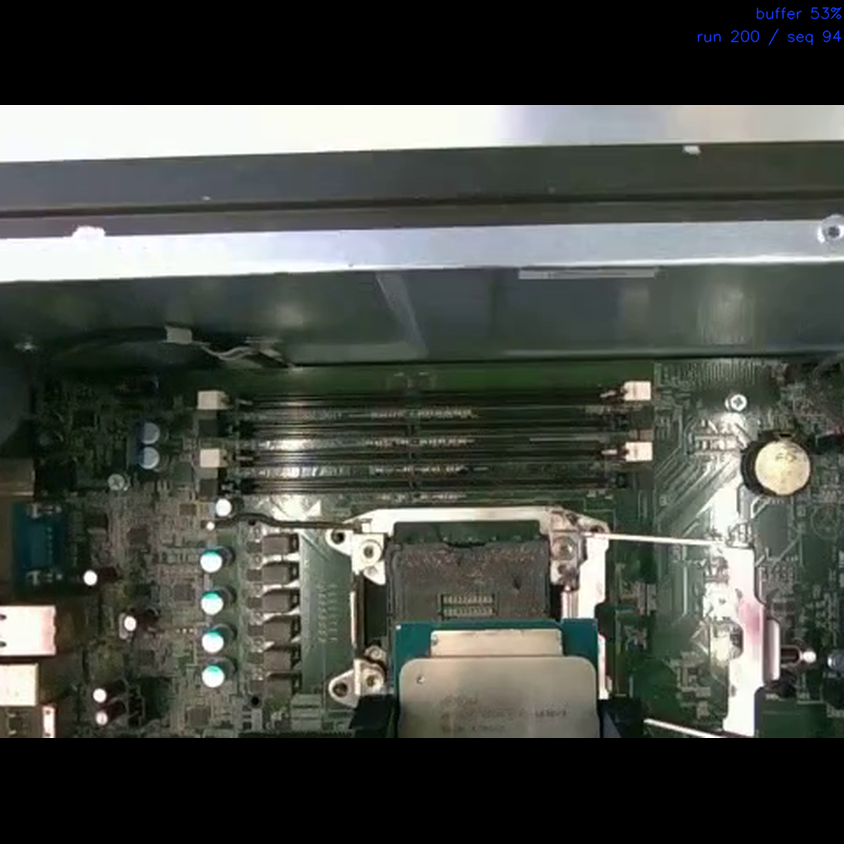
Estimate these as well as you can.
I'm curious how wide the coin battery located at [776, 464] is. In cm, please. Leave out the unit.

2.4

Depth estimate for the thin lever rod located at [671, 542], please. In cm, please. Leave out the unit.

25.3

